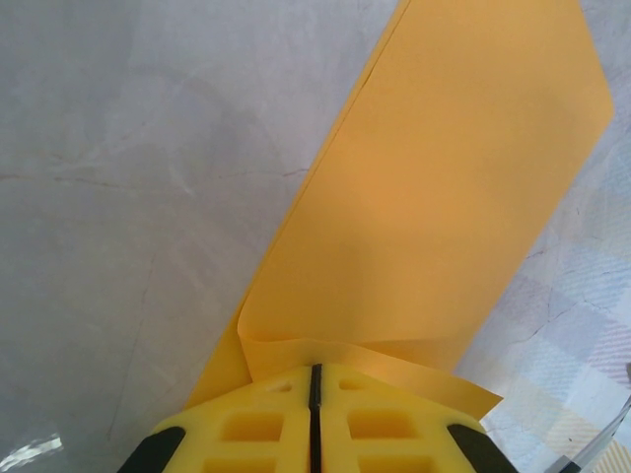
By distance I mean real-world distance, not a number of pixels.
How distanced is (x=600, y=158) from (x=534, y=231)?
40 millimetres

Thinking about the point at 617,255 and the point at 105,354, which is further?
the point at 617,255

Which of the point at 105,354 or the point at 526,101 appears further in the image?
the point at 526,101

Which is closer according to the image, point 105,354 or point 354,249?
point 105,354

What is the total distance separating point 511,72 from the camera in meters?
0.089

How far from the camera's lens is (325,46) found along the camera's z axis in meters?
0.060

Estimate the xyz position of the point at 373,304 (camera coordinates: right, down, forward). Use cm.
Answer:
(1.6, 1.7, 9.7)

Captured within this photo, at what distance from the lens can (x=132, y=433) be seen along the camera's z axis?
0.069 meters

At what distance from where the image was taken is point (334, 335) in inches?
3.67

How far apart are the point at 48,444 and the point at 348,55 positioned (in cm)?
7.9

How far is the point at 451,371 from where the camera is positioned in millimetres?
140

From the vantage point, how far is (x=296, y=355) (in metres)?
0.086

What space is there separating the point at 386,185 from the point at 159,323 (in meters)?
0.051

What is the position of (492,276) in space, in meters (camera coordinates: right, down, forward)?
(0.061, 0.013, 0.128)

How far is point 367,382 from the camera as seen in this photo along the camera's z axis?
0.078 meters

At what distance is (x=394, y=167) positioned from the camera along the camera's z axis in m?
0.080

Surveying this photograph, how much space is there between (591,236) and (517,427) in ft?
0.427
